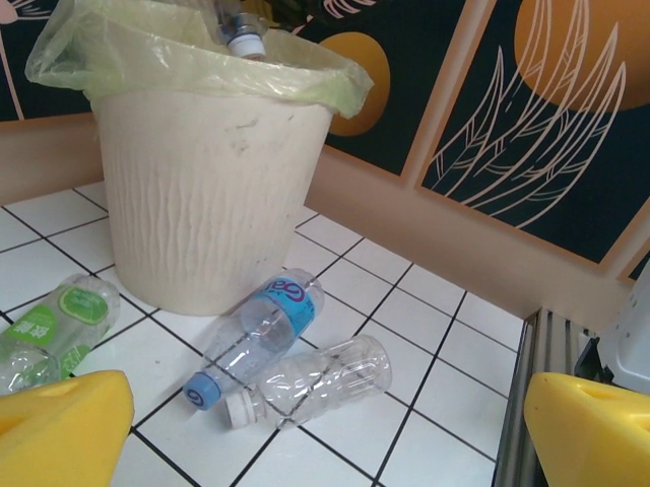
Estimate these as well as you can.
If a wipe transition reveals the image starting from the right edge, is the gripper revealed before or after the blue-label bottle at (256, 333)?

before

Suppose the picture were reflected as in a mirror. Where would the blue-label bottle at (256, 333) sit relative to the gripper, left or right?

right

